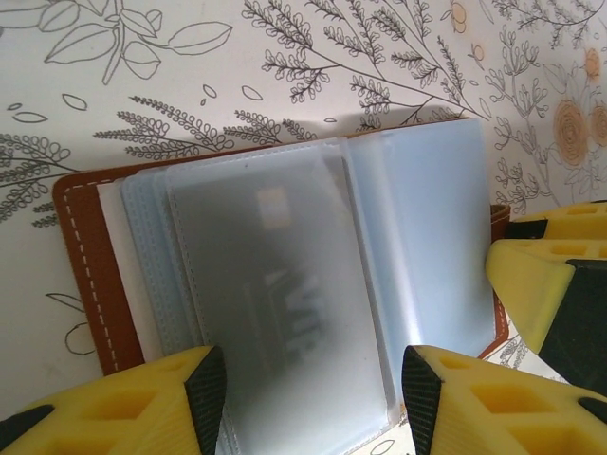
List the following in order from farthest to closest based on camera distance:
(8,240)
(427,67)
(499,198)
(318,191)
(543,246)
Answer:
(499,198) > (427,67) > (543,246) > (318,191) > (8,240)

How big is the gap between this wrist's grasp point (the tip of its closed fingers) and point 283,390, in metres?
0.016

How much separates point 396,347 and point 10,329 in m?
0.108

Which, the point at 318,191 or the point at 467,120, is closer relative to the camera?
the point at 318,191

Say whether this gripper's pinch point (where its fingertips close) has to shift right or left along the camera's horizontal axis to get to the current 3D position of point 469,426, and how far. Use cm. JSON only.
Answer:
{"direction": "right", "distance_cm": 2.4}

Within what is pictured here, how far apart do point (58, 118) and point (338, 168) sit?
0.074 m

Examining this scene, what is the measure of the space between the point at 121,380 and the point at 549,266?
12.4 centimetres

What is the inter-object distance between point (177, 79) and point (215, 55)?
0.047 ft

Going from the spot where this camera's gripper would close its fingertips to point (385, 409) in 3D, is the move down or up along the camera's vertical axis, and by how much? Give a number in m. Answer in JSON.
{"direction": "down", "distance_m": 0.026}

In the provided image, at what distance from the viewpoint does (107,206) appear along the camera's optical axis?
8.8 cm

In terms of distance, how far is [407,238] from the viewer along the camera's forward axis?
12.5 centimetres

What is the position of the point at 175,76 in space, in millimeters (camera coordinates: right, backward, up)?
(-36, -102, 42)

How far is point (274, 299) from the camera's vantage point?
0.335 ft

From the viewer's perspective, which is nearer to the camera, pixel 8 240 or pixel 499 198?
pixel 8 240

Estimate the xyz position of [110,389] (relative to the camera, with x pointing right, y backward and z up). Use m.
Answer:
(-0.038, -0.070, -0.031)

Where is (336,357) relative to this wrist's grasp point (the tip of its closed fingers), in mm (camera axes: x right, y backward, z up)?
(7, -18, -5)

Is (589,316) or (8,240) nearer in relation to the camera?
(8,240)

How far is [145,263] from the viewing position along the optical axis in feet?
0.295

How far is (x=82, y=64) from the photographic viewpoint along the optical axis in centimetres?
9.1

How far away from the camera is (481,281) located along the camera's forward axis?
0.152 metres

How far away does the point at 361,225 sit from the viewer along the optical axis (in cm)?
11.8

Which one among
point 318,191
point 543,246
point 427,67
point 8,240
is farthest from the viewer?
point 427,67

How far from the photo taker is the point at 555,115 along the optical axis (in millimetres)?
206

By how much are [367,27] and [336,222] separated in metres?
0.079

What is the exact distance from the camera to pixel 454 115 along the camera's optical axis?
0.162 m

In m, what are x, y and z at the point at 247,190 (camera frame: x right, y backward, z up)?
(-0.016, -0.099, 0.010)
